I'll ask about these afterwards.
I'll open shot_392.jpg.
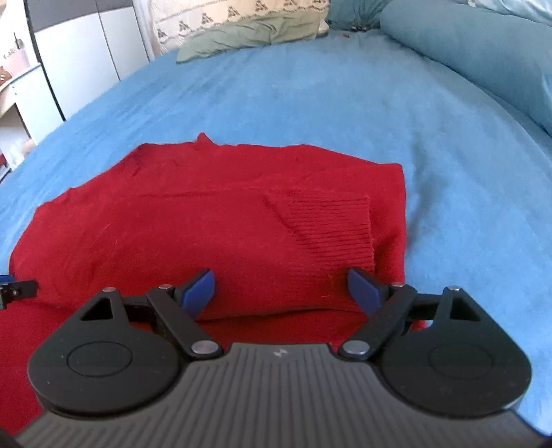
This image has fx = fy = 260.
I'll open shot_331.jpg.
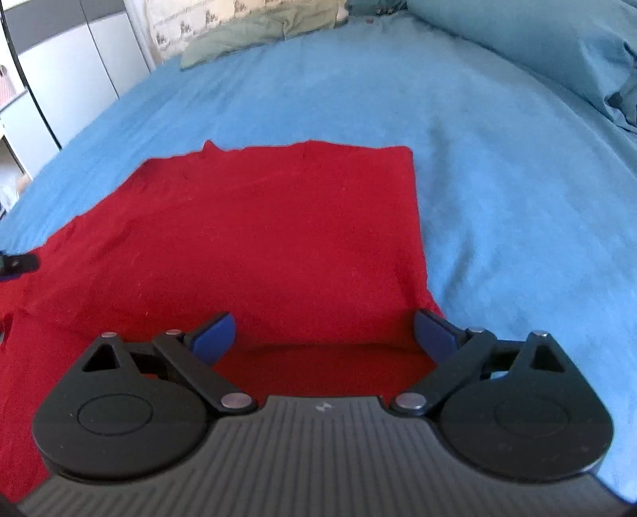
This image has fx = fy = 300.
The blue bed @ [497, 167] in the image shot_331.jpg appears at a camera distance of 18.3 cm.
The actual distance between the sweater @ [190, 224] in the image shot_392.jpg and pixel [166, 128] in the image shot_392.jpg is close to 24.5 cm.
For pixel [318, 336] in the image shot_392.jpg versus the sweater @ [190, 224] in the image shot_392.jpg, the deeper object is the sweater @ [190, 224] in the image shot_392.jpg.
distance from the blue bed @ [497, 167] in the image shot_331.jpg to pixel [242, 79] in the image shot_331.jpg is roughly 47.8 cm
